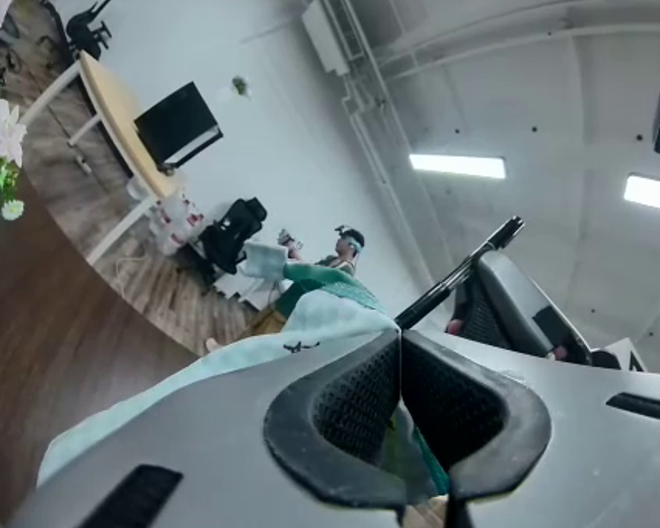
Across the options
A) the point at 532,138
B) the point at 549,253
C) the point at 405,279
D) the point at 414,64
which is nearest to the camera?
the point at 532,138

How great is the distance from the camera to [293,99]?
276.5cm

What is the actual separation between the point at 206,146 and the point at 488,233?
4.084 meters

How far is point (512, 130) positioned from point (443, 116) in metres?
0.977

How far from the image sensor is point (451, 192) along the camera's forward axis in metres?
3.448

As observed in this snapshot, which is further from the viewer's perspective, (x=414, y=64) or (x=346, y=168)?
(x=346, y=168)

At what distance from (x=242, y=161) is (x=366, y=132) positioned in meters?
1.685

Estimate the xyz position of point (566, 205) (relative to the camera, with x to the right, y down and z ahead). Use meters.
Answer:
(2.711, -0.576, 1.786)

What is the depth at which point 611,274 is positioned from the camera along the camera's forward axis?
5.623ft

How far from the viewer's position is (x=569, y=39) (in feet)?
2.118

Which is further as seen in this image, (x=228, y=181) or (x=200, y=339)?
(x=228, y=181)

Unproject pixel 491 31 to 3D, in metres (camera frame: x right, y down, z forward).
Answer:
(1.357, -2.111, 1.128)

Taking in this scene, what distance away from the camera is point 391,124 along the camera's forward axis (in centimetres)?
296.2

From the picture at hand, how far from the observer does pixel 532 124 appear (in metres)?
1.520

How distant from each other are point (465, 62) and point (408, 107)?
4.112ft

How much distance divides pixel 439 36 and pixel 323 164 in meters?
2.287

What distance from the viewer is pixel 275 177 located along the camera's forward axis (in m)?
3.118

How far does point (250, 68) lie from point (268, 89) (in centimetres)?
35.8

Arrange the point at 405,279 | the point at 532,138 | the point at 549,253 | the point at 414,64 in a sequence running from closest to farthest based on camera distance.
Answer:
the point at 532,138
the point at 414,64
the point at 549,253
the point at 405,279

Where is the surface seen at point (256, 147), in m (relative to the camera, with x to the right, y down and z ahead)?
(-1.022, -1.459, 2.871)

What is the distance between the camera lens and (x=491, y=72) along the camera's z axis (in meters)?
1.462

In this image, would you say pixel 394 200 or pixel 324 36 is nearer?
pixel 324 36

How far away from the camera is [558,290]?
2.774 metres
